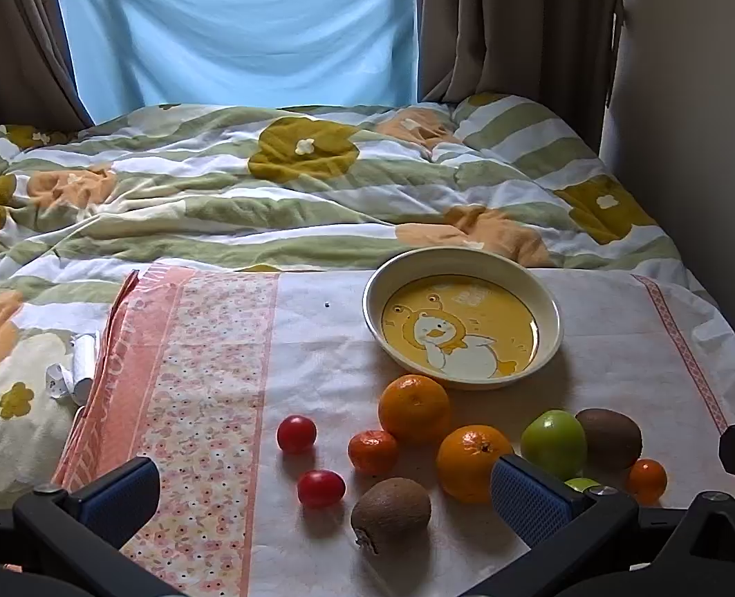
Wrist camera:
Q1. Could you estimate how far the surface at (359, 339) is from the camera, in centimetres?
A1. roughly 52.0 centimetres

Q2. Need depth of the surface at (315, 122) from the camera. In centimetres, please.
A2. roughly 122.9 centimetres

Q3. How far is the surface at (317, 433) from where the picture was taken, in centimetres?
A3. roughly 41.8 centimetres

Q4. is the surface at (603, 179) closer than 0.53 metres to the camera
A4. no

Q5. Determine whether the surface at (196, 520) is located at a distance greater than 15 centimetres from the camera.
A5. yes

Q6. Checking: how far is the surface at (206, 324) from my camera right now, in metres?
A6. roughly 0.530 metres

